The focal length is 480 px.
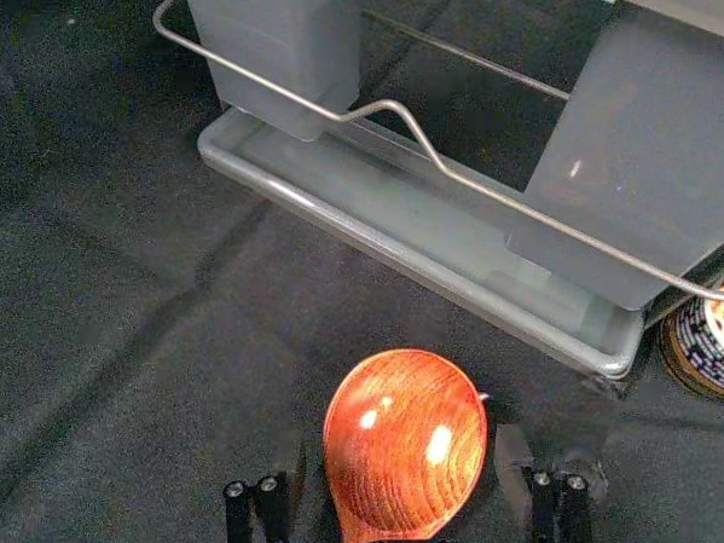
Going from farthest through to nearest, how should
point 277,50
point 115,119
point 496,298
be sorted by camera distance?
point 115,119, point 496,298, point 277,50

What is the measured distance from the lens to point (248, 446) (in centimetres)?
19.7

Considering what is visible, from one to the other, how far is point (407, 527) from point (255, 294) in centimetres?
11.9

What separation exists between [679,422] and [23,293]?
0.991 feet

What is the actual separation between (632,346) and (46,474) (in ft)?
0.804

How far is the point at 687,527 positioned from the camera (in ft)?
0.610

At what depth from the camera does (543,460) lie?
0.195 meters

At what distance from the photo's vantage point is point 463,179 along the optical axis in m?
0.159

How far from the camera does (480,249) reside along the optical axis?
9.08 inches

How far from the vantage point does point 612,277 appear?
0.559 ft

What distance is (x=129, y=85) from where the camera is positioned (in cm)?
28.9

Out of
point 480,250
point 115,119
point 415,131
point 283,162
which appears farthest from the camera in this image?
point 115,119

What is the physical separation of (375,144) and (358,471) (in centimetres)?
16.4

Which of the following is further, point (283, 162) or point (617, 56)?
point (283, 162)

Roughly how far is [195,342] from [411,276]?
0.341 ft

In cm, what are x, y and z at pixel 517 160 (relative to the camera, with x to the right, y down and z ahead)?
(9.0, -6.4, 27.3)

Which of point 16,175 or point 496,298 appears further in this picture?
point 16,175

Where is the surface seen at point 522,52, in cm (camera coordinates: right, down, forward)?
(10.9, -14.8, 31.8)

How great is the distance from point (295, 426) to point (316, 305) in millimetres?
55

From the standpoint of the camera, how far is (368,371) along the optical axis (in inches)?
7.24

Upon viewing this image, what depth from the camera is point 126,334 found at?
0.217 meters

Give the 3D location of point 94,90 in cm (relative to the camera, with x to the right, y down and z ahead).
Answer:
(-16.1, -10.9, 28.6)

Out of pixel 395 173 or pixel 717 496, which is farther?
pixel 395 173
